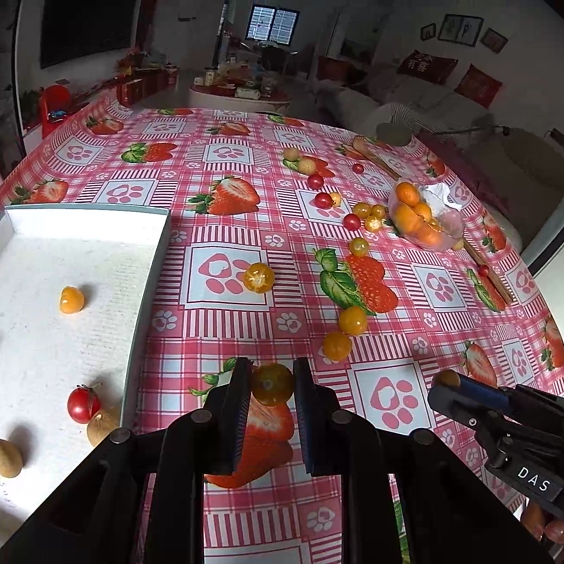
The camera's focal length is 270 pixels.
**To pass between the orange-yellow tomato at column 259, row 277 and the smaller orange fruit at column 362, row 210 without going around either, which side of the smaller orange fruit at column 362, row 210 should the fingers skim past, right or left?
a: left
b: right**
a

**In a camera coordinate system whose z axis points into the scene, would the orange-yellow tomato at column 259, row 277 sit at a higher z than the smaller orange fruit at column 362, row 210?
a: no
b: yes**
a

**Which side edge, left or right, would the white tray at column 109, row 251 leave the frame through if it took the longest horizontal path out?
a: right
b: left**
a

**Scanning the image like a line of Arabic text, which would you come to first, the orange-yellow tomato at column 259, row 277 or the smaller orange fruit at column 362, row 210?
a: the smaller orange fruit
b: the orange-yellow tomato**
a

